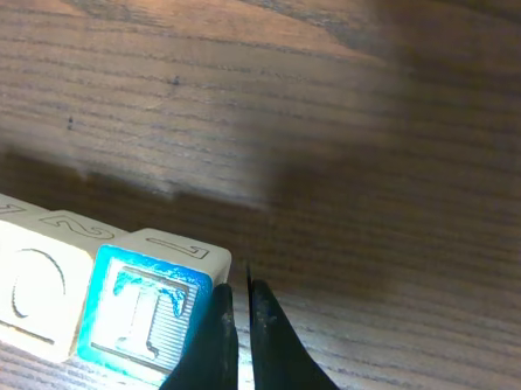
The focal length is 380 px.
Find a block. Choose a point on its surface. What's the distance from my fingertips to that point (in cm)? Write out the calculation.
Where the fingertips would meet: at (231, 317), depth ≈ 9.5 cm
Block: at (42, 245), depth ≈ 9.5 cm
Ahead = object depth - fingertip depth = 9.5 - 9.5 = 0.0 cm
Right of the fingertips ≈ -4.8 cm
Down from the fingertips ≈ -1.8 cm
Straight-line distance = sqrt(ahead^2 + right^2 + down^2) = sqrt(0.0^2 + (-4.8)^2 + (-1.8)^2) = 5.1 cm
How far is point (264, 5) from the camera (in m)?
0.118
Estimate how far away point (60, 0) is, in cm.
12.7
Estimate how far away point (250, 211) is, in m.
0.118
